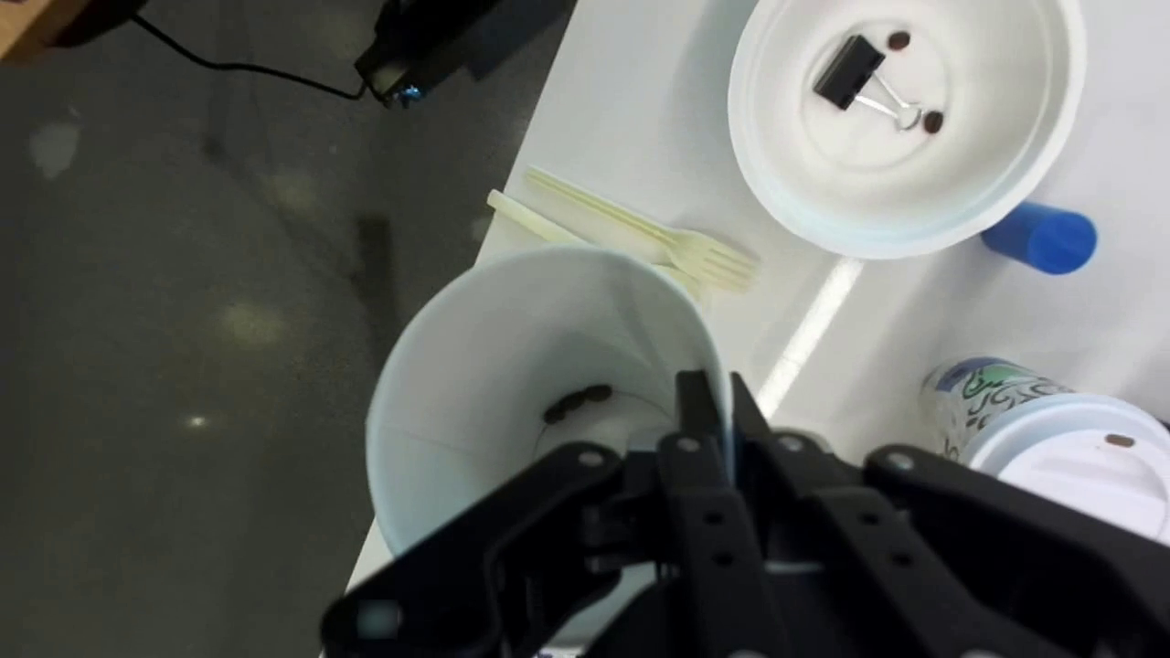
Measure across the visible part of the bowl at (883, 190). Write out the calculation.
Actual size ≈ 14.9 cm
Edges: (729, 129), (1069, 129)
Size in pixels = 1069 − 729 = 340 px
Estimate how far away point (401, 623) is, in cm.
8.5
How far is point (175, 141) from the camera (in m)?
1.308
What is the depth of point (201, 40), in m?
1.225
